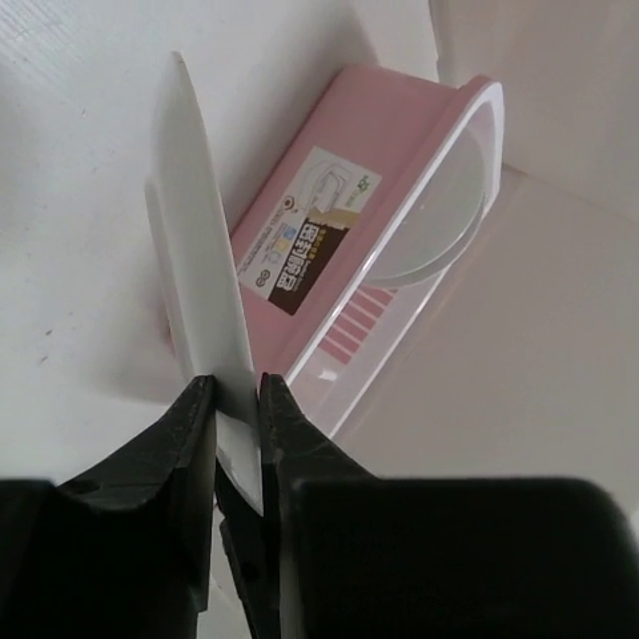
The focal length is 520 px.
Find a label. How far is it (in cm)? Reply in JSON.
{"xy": [326, 196], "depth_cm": 48.3}
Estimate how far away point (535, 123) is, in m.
0.700
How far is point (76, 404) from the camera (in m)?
0.493
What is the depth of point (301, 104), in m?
0.503
